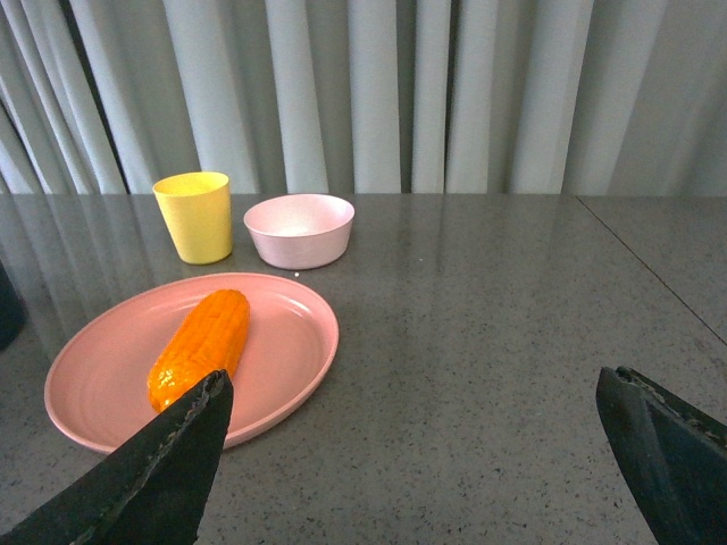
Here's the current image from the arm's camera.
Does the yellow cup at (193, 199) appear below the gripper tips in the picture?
nope
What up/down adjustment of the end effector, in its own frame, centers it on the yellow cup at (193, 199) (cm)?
down 8.7 centimeters
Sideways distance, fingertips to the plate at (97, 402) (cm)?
left 19.4 centimeters
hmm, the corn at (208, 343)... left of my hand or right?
left
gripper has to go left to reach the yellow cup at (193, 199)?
yep
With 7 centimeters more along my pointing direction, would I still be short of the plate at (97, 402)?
yep
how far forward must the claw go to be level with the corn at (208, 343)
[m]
0.162 meters
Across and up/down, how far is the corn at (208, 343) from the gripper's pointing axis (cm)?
left 11.2 centimeters, down 11.8 centimeters
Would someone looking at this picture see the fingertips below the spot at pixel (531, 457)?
nope
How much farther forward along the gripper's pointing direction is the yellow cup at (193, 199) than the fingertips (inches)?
13.9 inches
